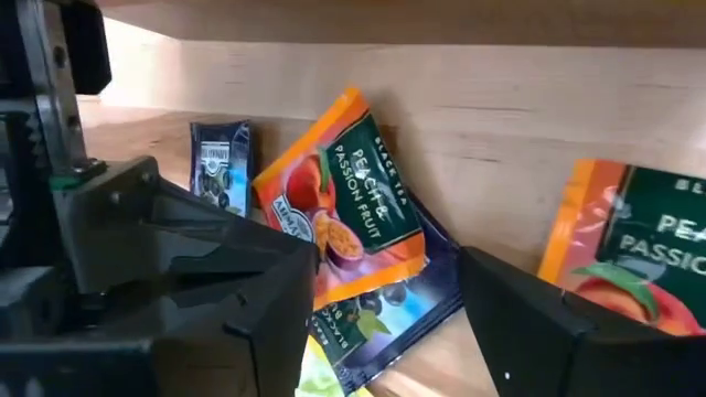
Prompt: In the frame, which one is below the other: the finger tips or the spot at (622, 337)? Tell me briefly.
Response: In the frame, the spot at (622, 337) is below the finger tips.

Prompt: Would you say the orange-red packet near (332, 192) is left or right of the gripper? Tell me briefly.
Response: Easy: left.

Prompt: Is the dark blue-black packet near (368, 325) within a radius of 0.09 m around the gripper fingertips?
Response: yes

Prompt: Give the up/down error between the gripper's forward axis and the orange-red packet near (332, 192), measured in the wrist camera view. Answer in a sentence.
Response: Jog 0.01 m up.

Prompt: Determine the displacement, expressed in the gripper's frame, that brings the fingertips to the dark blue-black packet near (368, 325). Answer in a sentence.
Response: Shift 0.01 m left, 0.04 m down and 0.01 m forward.

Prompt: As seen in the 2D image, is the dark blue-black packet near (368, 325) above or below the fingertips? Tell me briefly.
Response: In the 2D image, the dark blue-black packet near (368, 325) is below the fingertips.

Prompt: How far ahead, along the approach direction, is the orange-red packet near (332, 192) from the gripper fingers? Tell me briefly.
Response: 0.03 m ahead.

